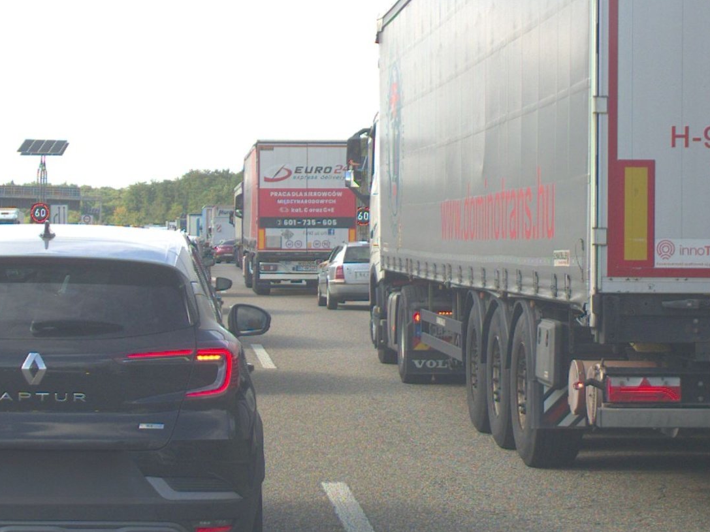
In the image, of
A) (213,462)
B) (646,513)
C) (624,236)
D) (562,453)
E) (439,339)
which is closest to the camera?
(213,462)

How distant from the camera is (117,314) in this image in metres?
8.61

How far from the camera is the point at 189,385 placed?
27.6ft

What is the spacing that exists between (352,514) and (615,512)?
154cm

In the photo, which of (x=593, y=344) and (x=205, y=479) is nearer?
(x=205, y=479)

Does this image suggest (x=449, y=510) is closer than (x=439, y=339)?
Yes

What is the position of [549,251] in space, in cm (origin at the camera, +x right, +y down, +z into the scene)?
(121, -9, 1401)

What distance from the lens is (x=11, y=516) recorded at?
8227 millimetres

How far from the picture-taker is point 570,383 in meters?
13.6

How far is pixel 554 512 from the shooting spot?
42.0 ft

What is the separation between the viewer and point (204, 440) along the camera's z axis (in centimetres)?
840

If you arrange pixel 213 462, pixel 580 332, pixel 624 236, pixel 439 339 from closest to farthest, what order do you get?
1. pixel 213 462
2. pixel 624 236
3. pixel 580 332
4. pixel 439 339

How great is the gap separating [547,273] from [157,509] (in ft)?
20.6

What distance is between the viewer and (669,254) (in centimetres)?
1175

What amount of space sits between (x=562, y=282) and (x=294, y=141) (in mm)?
44549

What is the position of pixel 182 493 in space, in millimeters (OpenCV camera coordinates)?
(-647, 851, 8387)

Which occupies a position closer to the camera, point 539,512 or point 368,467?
point 539,512

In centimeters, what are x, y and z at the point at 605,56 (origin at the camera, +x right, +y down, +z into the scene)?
(132, -110, 1188)

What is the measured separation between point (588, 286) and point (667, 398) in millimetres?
827

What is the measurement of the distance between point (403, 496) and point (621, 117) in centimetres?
281

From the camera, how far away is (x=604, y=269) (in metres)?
12.1

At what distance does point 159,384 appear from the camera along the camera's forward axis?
8396 millimetres

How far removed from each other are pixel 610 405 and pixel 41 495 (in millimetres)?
4885
